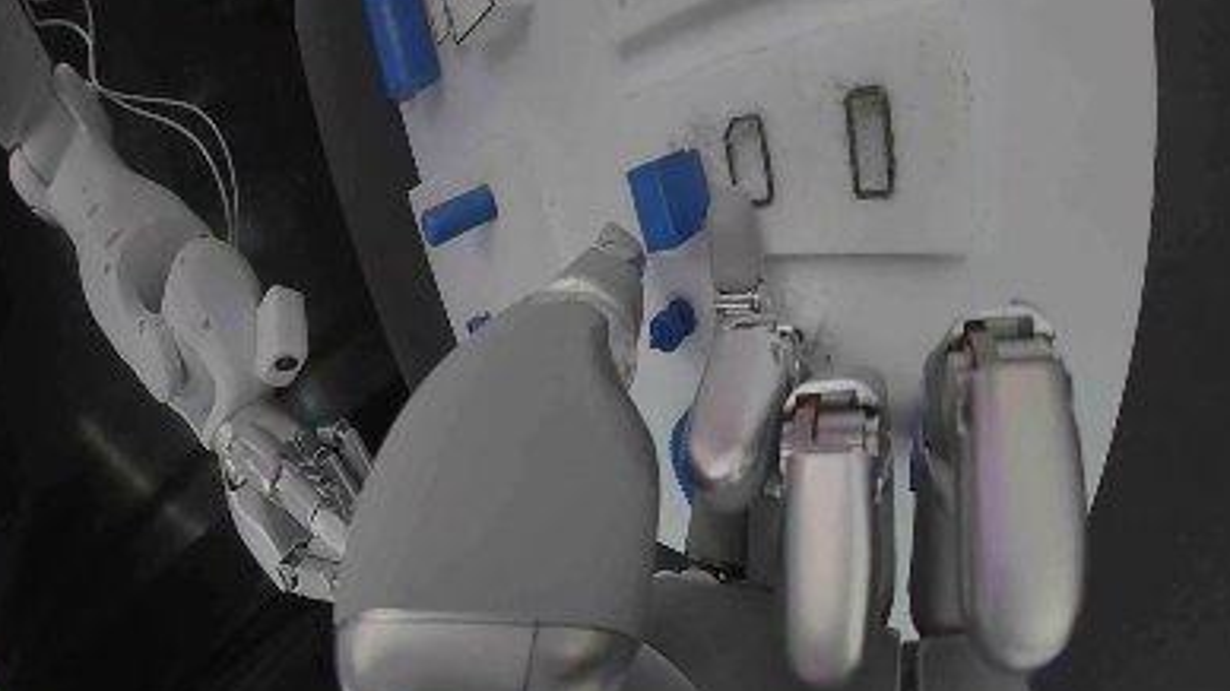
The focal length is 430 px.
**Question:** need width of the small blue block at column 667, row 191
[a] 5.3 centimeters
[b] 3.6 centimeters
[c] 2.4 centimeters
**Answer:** [c] 2.4 centimeters

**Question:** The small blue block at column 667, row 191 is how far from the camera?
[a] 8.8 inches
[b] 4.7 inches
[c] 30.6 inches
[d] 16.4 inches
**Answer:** [b] 4.7 inches

